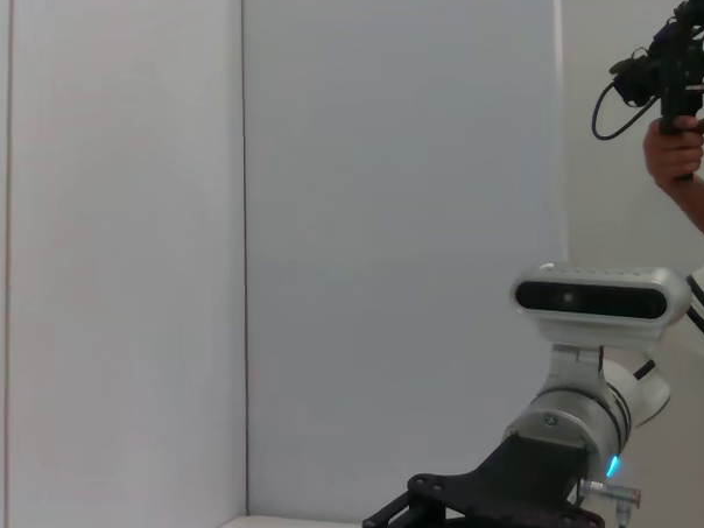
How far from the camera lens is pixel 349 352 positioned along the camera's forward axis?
2.768 ft

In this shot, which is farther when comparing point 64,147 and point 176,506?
point 176,506

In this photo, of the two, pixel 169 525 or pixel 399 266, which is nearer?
pixel 169 525

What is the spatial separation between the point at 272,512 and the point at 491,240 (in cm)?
41.7

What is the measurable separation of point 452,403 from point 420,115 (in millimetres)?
338

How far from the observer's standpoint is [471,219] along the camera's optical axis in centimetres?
82.5

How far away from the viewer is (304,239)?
0.848 metres

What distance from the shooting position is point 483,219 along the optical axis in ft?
2.698

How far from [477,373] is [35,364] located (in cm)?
47.3

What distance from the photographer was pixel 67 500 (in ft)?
1.870

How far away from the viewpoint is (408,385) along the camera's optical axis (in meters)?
0.832

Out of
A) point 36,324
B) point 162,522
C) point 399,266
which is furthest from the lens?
point 399,266

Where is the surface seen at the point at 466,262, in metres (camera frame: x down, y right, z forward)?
(-0.001, 0.133, 0.824)

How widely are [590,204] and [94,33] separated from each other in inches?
31.92

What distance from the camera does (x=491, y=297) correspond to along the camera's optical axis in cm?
81.7

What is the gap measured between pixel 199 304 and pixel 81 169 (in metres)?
0.203

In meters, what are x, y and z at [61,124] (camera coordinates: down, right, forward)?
(-0.114, -0.237, 0.584)

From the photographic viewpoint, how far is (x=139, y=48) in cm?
67.8

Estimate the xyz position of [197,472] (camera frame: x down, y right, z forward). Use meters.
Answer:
(0.216, -0.159, 0.734)

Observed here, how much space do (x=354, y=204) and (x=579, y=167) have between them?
0.483m

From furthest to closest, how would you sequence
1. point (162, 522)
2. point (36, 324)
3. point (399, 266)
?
point (399, 266)
point (162, 522)
point (36, 324)

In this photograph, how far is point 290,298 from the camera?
0.849 metres

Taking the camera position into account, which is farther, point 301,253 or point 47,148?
point 301,253
